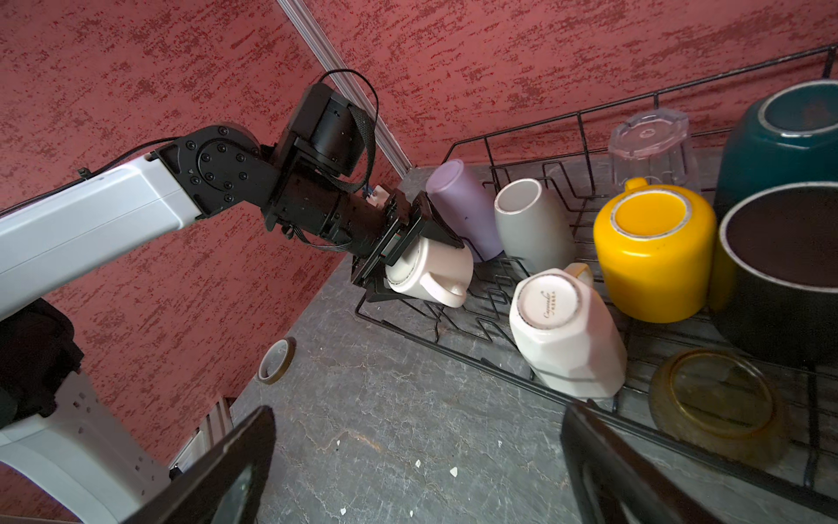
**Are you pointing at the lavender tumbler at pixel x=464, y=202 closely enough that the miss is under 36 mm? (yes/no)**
No.

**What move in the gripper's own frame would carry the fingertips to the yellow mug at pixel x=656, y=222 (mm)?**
Go 192 mm right, 5 mm up and 152 mm forward.

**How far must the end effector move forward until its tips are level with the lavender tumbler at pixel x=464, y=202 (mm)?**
311 mm forward.

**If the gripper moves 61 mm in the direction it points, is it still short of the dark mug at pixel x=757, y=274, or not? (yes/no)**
Yes.

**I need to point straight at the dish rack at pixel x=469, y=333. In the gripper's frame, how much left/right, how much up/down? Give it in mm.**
In gripper coordinates, pointing the fingers straight at the dish rack at pixel x=469, y=333 calls for a shift of 80 mm right and 184 mm down.

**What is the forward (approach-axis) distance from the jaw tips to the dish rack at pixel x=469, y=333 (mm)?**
252 mm in the pointing direction.

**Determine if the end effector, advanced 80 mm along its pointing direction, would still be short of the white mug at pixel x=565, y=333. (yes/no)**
Yes.

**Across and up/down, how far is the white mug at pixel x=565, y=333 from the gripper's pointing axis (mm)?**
To line the gripper up with the white mug at pixel x=565, y=333 in its own frame, it should move 112 mm right and 57 mm down.

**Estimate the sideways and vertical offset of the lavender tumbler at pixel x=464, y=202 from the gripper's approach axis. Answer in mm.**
To center the lavender tumbler at pixel x=464, y=202 on the tool axis, the gripper moves 70 mm right and 30 mm down.

